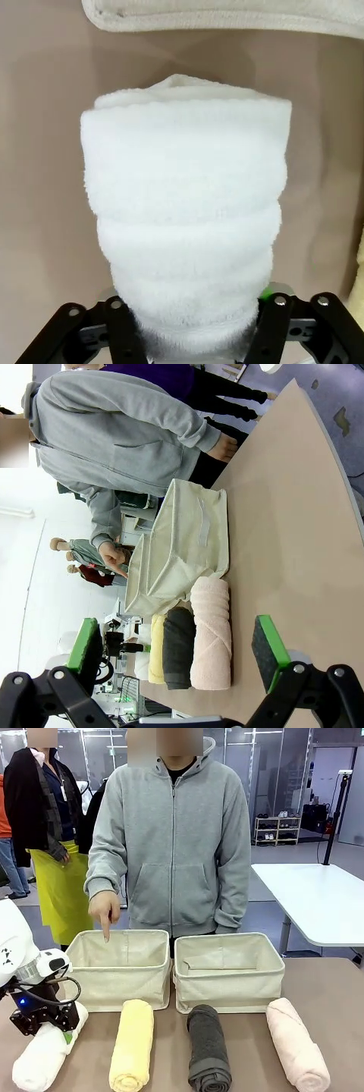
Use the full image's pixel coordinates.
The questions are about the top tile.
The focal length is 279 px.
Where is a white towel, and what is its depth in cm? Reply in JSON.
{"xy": [185, 223], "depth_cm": 8.2}
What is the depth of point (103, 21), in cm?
11.5
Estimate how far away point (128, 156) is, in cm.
7.8
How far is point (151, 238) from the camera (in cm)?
8.3
